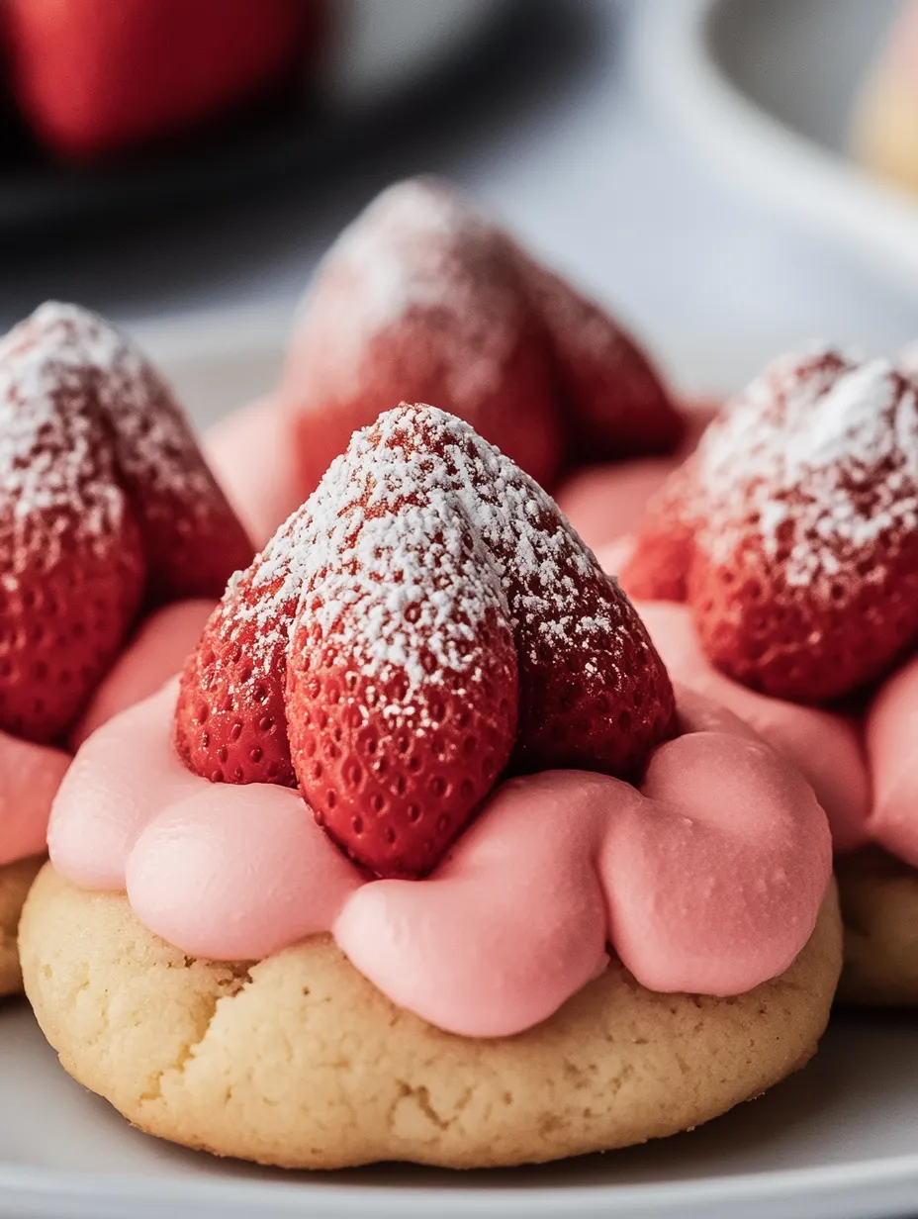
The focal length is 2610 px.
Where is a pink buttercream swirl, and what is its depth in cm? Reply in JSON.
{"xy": [494, 887], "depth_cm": 23.5}
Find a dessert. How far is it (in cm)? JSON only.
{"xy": [428, 850], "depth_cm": 24.0}
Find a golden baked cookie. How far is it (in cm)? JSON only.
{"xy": [386, 1060], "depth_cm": 23.6}
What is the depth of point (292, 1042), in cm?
23.7
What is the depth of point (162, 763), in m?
0.255
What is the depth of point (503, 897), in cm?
23.5
